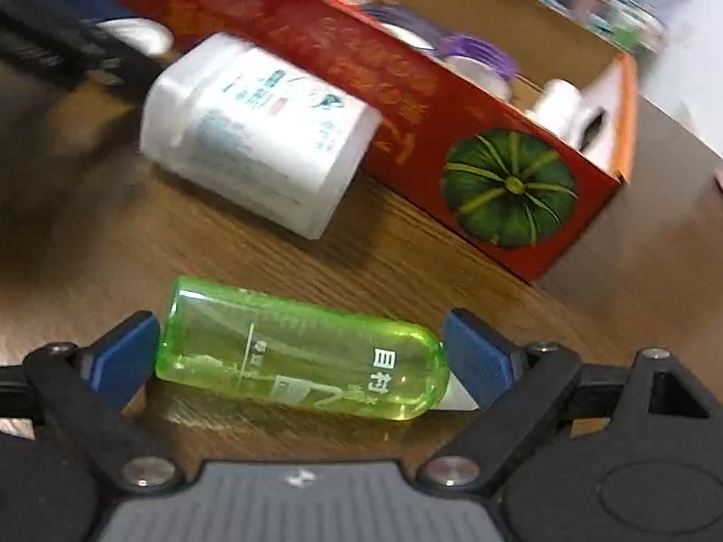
[request] A robot reported the white jar at <233, 120> as the more distant object compared with the green bottle at <241, 343>. Was that report accurate?
[reply] Yes.
[request] Would the white jar at <233, 120> take up less of the picture if it were relocated to the green bottle at <241, 343>'s position?
[reply] No.
[request] Suppose the green bottle at <241, 343> gets nudged to the left in the picture; would it end up more centred?
[reply] No.
[request] Suppose someone pokes the white jar at <233, 120> so it slides left in the picture; does it go toward the centre or away from the centre of the frame?
[reply] Away from the centre.
